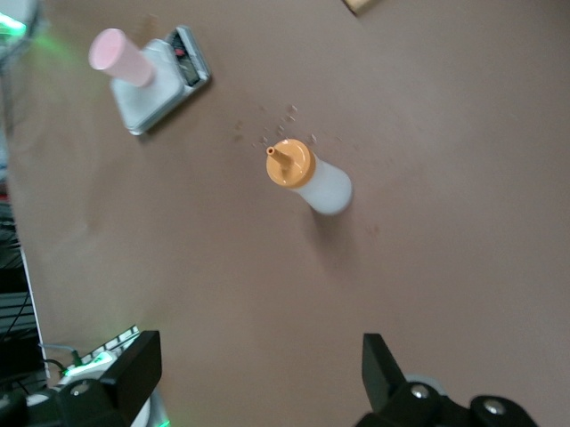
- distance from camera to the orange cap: 37.7 cm
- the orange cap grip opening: 5.4 cm
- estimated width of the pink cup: 6.7 cm
